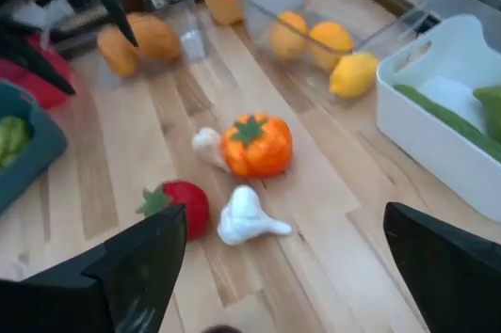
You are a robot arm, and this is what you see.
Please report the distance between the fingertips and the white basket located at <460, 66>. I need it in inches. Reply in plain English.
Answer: The gap from the gripper tips to the white basket located at <460, 66> is around 15.0 in.
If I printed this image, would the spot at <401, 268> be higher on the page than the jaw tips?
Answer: No.
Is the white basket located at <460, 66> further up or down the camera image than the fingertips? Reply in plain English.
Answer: The white basket located at <460, 66> is further up in the camera image.
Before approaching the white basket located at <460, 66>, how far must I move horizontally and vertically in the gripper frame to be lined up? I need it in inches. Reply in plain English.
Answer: Aligning the claw with the white basket located at <460, 66> in the end effector's frame takes 9.3 in to the right and 1.6 in up.
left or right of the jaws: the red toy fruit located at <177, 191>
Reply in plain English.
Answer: To reach the red toy fruit located at <177, 191>, the hand has to go left.
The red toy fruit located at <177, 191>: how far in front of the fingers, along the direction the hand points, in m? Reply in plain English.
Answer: Along the gripper's pointing direction, the red toy fruit located at <177, 191> lies ahead of the fingertips by 0.186 m.
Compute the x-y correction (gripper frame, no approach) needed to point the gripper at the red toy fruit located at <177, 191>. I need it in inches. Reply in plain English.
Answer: The sideways and vertical offset from the gripper's axis to the red toy fruit located at <177, 191> is 3.6 in to the left and 3.0 in down.
